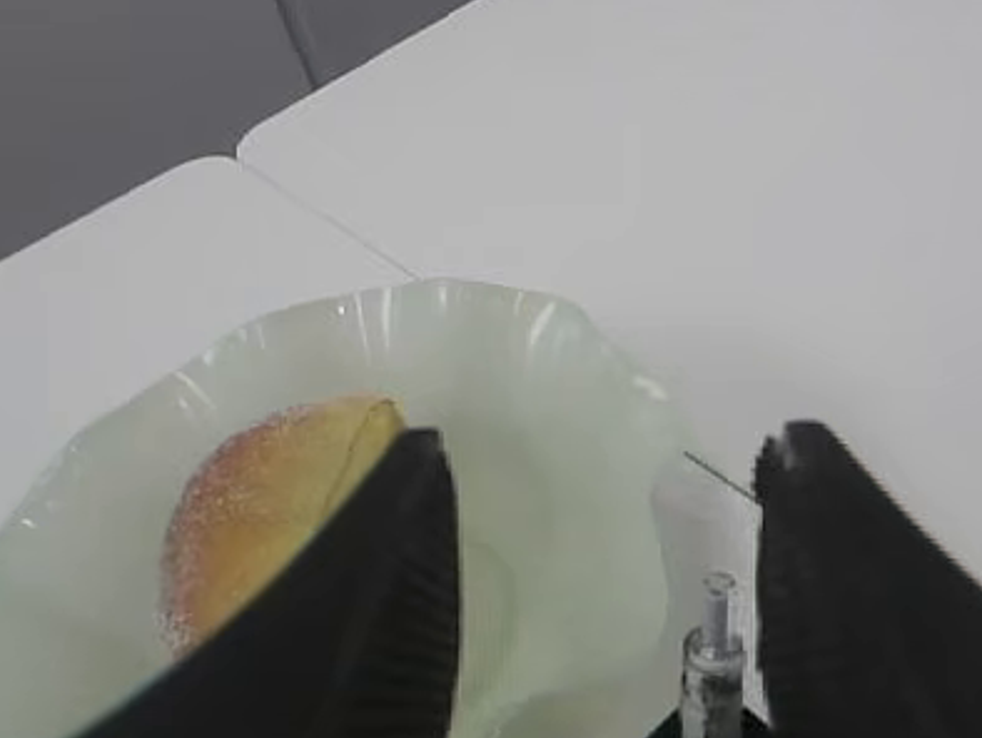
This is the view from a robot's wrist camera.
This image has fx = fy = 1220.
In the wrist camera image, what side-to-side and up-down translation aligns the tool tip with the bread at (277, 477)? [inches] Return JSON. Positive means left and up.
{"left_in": 3.8, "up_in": -6.2}
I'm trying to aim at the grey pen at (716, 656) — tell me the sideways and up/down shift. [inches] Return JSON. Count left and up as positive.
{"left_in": -0.9, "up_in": -3.7}
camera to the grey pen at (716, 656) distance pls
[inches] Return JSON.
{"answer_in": 8.8}
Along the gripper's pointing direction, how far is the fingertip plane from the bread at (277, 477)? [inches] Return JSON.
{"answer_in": 8.3}
